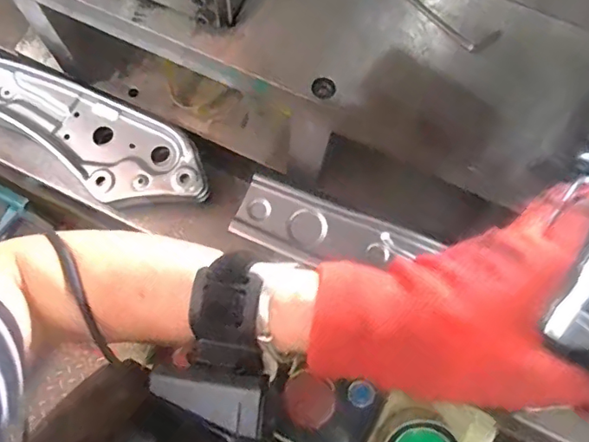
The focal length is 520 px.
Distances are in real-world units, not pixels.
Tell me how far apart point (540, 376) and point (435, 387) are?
0.043 m

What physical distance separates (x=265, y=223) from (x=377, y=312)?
14.65 inches

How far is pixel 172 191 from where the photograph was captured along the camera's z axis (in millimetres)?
595

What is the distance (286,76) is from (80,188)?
35.4cm

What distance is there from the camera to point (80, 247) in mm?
302

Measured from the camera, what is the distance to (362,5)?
46.7 centimetres

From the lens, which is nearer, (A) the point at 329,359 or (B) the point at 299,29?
(A) the point at 329,359

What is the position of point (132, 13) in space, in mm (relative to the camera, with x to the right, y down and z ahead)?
(-146, -186, 456)

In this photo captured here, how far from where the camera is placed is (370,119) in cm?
44.9

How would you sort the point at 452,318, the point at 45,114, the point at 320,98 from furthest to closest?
the point at 45,114, the point at 320,98, the point at 452,318

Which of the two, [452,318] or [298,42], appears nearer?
[452,318]

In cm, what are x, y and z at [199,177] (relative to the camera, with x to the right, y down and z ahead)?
(-11.2, -5.1, 60.4)

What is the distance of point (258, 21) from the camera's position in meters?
0.455

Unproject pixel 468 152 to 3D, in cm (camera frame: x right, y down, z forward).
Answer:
(13.9, -5.5, 44.2)

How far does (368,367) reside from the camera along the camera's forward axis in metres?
0.248

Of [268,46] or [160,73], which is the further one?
[160,73]

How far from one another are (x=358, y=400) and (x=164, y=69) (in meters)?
0.454

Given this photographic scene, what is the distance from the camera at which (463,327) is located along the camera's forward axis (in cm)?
23.4

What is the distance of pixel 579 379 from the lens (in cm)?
24.3

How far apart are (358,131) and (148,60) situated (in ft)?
1.056

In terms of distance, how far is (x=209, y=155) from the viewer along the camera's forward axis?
25.11 inches

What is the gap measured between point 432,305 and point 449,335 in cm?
1.4

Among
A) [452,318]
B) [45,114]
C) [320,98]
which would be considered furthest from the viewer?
[45,114]
